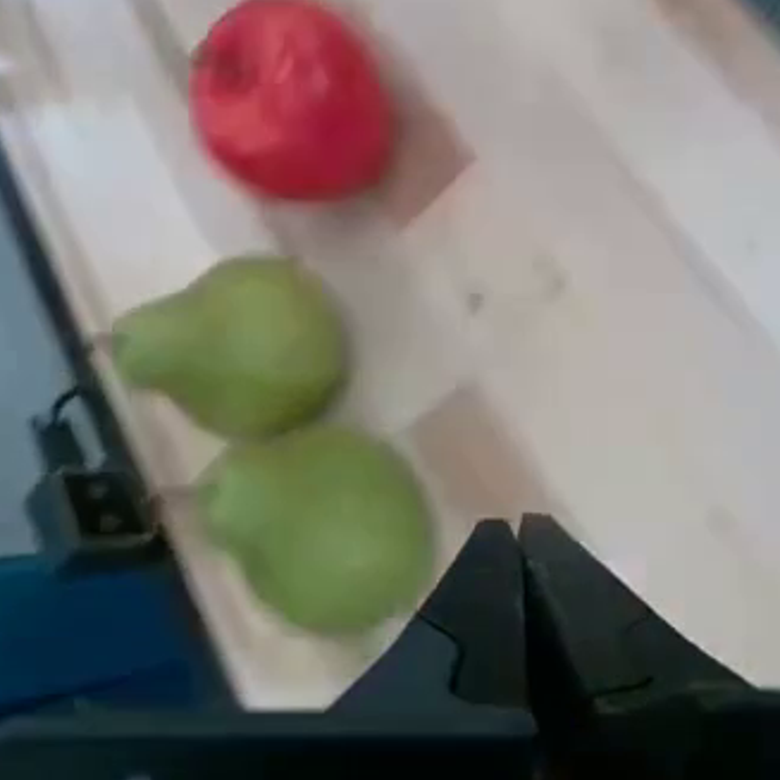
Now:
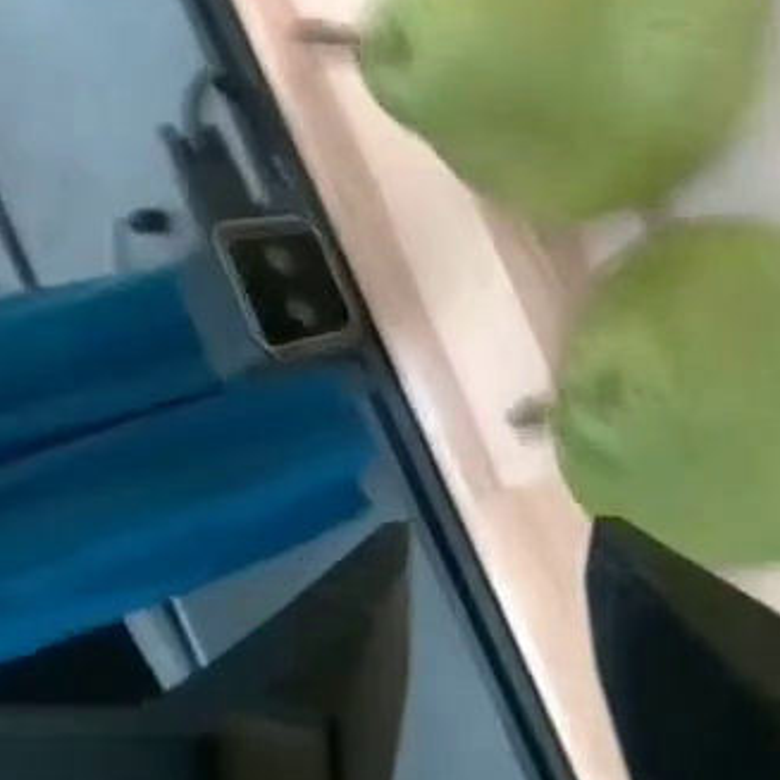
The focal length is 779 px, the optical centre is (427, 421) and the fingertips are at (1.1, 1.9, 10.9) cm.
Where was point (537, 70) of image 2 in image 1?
[193, 350]
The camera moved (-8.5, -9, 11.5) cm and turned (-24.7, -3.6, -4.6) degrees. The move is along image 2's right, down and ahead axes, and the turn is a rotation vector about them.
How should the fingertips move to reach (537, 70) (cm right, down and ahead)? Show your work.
In image 1: (193, 350)
Lens distortion: small
Without the rotation = (193, 350) rotated by (24.7, 3.6, 4.6) degrees = (237, -42)
Disparity in x = 237 − 537 = -300 px
Pixels from centre = 237 − 427 = -190 px
Depth = (focal length × move right − pixels from centre × move ahead) ÷ disparity = (779 × (-8.5) − (-190) × 11.5) ÷ (-300) = (-6621.5 − (-2185)) ÷ (-300) = -4436.5 ÷ (-300) = 14.8 cm
Right of the camera = (x − centre x) × depth ÷ focal length = (537 − 427) × 14.8 ÷ 779 = 2.1 cm
Down from the camera = (y − centre y) × depth ÷ focal length = (70 − 421) × 14.8 ÷ 779 = -6.7 cm
Offset = (right, down, depth) − fingertips = (2.1, -6.7, 14.8) − (1.1, 1.9, 10.9) = (1.0, -8.6, 3.9) cm
Between the fingers? no
